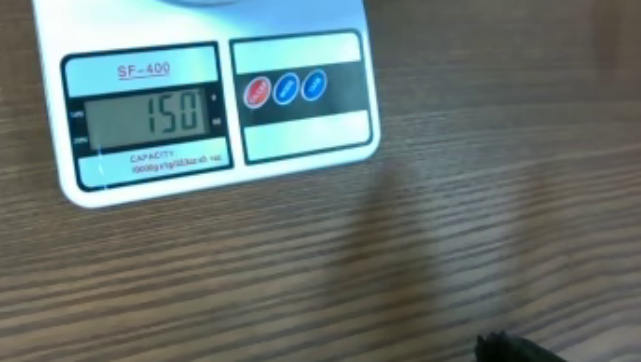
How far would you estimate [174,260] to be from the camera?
0.261m

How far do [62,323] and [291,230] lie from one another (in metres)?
0.111

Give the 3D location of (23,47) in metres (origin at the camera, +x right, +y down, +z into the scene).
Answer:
(-0.125, -0.056, 0.236)

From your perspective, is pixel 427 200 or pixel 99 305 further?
pixel 427 200

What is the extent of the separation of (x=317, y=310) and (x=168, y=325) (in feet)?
0.237

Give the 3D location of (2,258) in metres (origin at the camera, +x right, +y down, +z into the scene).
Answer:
(-0.127, 0.032, 0.227)

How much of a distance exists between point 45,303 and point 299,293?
0.114m

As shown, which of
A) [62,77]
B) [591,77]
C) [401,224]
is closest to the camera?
[62,77]

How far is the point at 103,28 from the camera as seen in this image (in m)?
0.232

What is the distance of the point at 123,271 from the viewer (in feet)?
0.820

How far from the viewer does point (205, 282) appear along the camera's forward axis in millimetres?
267

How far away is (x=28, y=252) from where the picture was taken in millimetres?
232

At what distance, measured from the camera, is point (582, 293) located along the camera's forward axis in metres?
0.373

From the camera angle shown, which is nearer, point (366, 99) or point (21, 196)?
point (21, 196)

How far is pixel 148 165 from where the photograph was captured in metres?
0.243

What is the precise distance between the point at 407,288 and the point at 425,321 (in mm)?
20

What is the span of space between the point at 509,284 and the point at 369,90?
13.5 centimetres

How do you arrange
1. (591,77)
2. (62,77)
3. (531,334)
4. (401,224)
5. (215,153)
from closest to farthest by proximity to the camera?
(62,77)
(215,153)
(401,224)
(531,334)
(591,77)

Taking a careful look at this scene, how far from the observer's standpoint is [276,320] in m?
0.282

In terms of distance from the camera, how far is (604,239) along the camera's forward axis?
15.17 inches

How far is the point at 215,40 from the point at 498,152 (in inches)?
6.99

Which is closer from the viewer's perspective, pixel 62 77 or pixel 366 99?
pixel 62 77

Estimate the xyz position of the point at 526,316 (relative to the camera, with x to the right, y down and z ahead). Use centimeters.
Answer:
(10.8, 7.2, 35.3)
